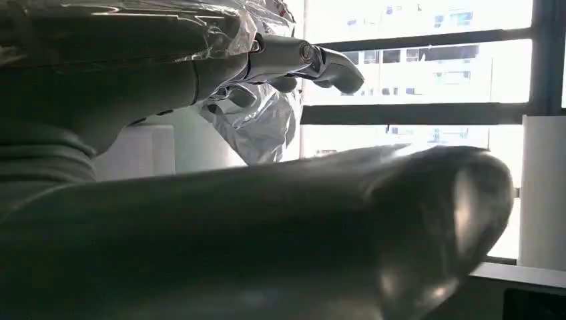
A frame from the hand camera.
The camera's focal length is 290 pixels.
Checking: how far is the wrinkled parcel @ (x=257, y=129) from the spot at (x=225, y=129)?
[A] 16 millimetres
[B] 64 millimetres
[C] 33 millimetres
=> [C] 33 millimetres
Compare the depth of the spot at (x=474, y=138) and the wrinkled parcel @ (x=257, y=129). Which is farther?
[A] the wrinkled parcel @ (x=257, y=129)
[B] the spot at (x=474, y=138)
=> [B] the spot at (x=474, y=138)
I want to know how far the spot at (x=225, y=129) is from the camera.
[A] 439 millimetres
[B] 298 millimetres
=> [B] 298 millimetres
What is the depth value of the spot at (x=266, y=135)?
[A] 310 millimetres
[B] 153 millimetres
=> [A] 310 millimetres
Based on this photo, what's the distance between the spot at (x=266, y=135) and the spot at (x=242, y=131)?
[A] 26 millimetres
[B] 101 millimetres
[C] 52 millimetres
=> [A] 26 millimetres
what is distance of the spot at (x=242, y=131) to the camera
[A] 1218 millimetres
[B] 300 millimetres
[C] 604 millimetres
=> [B] 300 millimetres
